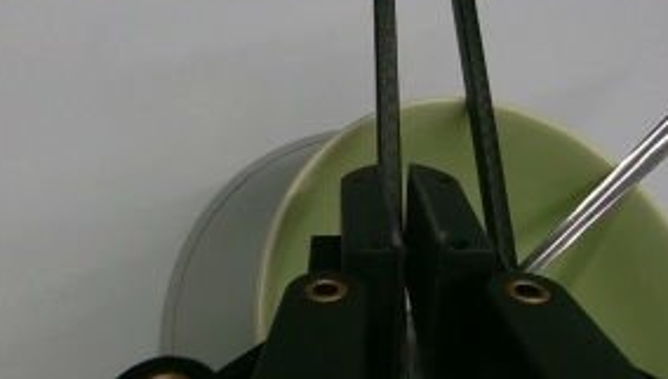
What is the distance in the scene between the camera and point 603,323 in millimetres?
163

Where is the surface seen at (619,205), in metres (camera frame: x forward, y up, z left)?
(0.155, -0.005, -0.089)

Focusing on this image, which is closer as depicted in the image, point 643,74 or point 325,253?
point 325,253

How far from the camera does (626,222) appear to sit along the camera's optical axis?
154mm

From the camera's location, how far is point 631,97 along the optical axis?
10.61 inches

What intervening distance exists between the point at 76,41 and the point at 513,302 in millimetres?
210

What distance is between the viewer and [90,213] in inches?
7.19

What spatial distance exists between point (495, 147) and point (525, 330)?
71mm

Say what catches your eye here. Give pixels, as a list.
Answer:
- held chopstick (386,69)

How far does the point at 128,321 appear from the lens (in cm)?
16.9

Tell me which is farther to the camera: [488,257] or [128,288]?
[128,288]

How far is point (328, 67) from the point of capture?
23.5cm

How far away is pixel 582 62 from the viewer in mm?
274

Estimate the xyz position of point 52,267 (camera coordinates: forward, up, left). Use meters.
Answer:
(0.172, -0.026, 0.093)

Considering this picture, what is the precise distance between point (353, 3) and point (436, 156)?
13.0 cm

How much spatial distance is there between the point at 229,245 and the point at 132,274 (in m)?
0.03

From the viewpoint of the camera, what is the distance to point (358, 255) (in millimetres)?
78

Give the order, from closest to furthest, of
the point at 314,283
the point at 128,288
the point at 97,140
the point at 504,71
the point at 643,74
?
1. the point at 314,283
2. the point at 128,288
3. the point at 97,140
4. the point at 504,71
5. the point at 643,74
